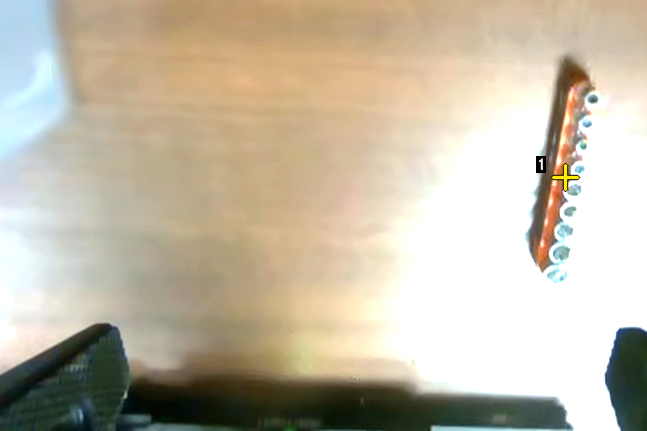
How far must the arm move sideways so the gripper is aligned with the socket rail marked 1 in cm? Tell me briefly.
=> It comes to 11.1 cm right.
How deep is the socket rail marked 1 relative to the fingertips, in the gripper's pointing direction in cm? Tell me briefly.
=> Still 17.9 cm.
